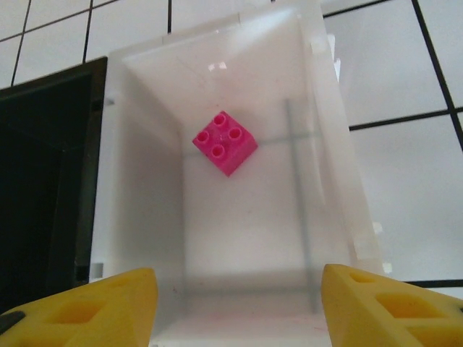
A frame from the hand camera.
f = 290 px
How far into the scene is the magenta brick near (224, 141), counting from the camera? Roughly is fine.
Its depth is about 0.19m.
